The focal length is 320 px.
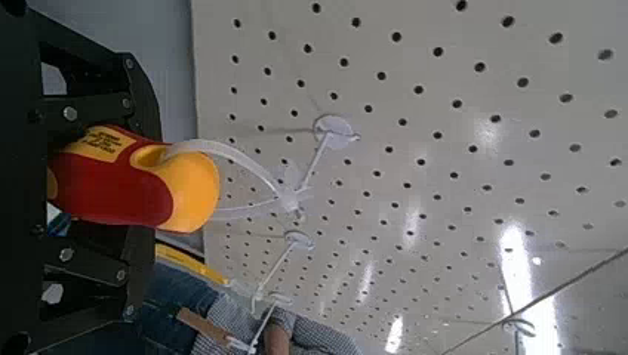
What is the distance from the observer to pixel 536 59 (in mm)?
196

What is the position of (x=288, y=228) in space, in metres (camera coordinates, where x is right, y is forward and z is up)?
(-0.034, 0.389, -0.057)

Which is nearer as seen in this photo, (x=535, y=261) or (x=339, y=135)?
(x=339, y=135)

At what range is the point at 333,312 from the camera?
0.50 meters

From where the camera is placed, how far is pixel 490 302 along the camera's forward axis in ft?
1.19

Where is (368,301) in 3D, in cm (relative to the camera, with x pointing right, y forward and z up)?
(7.2, 44.3, -16.6)

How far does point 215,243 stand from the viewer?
1.543 feet

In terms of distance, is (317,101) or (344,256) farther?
(344,256)

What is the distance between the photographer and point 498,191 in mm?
265

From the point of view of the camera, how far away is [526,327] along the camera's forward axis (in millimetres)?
374

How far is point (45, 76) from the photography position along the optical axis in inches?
15.66

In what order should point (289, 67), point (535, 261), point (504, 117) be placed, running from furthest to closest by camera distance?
point (535, 261)
point (289, 67)
point (504, 117)

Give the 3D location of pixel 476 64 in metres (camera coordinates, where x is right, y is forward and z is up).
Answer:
(0.104, 0.208, 0.076)

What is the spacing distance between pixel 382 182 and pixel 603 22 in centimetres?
17.8

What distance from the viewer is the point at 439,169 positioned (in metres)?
0.27

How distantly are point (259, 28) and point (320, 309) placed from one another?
1.372ft

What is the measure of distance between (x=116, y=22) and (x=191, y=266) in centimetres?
26.0

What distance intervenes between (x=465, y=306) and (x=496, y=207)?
0.17 meters

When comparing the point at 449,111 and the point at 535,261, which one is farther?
the point at 535,261

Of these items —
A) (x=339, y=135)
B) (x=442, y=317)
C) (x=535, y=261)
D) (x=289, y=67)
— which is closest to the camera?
(x=289, y=67)

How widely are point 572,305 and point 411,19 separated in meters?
0.33

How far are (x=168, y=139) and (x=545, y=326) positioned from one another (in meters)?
0.50

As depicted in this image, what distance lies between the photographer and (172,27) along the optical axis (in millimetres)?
295
